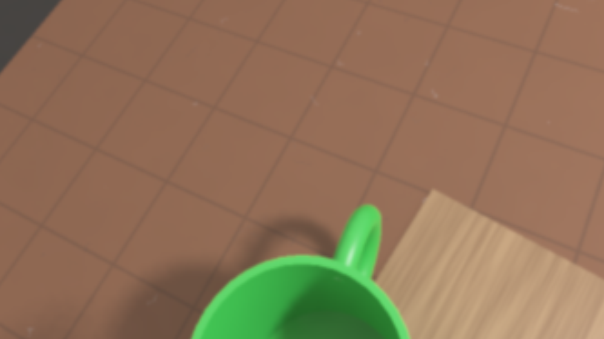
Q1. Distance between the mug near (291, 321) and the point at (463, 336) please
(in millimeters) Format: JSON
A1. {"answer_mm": 84}

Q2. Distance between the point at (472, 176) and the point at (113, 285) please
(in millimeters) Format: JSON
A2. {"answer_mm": 205}

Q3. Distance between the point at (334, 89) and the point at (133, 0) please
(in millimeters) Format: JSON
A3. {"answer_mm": 169}

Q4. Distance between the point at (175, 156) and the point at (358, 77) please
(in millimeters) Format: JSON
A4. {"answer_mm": 122}

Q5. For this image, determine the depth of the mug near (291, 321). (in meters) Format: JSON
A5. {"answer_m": 0.291}

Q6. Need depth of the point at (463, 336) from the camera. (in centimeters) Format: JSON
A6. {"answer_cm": 27.9}

